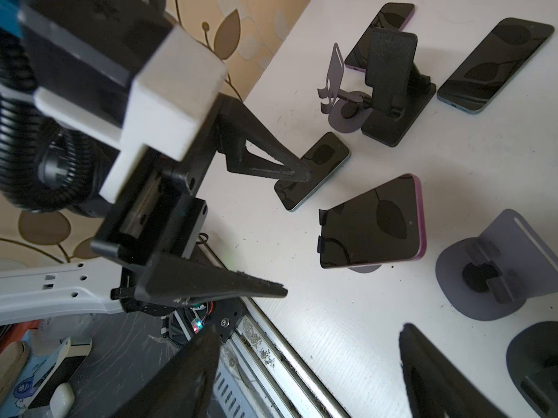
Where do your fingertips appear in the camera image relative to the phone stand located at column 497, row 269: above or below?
Below
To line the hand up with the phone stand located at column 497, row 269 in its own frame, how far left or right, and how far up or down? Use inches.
Right 7 inches and down 3 inches
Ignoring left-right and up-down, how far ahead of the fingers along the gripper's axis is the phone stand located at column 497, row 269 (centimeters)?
12 centimeters
